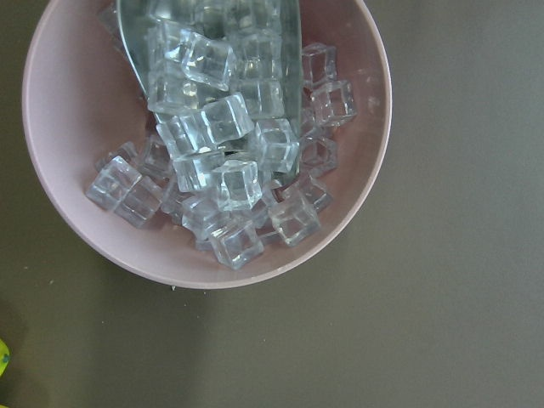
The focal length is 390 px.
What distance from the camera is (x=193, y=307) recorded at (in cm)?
31.8

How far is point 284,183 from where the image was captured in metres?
0.238

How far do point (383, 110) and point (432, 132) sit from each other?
0.365 ft

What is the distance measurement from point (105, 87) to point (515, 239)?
326 millimetres

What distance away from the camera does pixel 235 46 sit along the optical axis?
0.218m

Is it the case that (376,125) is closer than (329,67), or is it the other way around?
(376,125)

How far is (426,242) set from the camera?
1.022ft

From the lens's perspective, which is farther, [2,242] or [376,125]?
[2,242]

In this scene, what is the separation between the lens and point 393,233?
0.312m

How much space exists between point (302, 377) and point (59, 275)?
214 millimetres

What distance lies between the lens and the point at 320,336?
0.317 m

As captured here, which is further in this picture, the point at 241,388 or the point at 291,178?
the point at 241,388

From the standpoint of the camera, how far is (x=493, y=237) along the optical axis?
31.1 cm

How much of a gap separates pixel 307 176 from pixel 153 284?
0.161 meters

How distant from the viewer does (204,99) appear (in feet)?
0.730

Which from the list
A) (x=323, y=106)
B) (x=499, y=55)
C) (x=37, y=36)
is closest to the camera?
(x=37, y=36)

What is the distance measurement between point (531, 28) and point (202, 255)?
30.1cm

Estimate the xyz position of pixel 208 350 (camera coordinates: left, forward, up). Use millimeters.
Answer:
(52, 319, -120)

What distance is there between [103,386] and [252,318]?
135 mm

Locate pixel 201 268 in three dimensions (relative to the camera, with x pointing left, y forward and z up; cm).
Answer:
(4.3, 23.8, -4.0)

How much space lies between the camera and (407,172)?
309 millimetres

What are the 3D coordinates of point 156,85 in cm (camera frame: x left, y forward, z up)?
(6.6, 22.2, 6.6)

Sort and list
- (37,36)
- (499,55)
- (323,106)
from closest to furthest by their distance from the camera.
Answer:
(37,36), (323,106), (499,55)
